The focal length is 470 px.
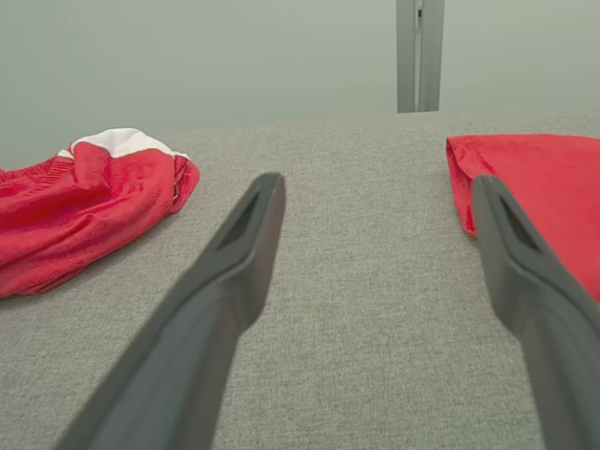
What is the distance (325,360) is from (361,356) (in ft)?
0.06

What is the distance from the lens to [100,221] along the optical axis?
0.32 metres

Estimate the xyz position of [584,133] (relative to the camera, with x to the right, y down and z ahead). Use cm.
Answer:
(27.7, -8.8, 41.6)

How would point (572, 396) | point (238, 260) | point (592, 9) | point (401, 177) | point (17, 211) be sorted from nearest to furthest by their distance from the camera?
point (572, 396)
point (238, 260)
point (17, 211)
point (401, 177)
point (592, 9)

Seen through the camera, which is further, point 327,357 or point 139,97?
point 139,97

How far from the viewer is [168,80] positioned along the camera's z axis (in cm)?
81.4

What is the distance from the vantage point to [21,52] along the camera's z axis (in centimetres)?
79.1

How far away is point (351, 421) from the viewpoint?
22.7cm

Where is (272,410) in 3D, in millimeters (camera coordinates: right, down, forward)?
(-12, 87, 237)

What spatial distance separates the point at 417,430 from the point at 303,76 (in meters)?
0.68

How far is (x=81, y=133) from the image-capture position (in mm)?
868

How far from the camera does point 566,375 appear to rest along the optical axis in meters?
0.07

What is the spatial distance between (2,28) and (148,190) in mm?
629

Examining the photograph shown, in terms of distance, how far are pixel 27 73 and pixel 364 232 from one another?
0.74m

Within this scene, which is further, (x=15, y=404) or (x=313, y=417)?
(x=15, y=404)

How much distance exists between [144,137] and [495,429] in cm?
34.8

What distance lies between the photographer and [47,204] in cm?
32.6

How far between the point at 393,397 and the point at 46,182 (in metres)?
0.30

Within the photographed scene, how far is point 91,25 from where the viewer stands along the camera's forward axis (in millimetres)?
763

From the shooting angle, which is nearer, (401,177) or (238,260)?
(238,260)

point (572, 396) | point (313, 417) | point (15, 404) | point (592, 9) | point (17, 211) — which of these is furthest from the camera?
point (592, 9)

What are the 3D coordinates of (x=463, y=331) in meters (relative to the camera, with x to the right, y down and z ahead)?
(0.089, 0.058, 0.252)

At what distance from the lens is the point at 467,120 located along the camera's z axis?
467 mm
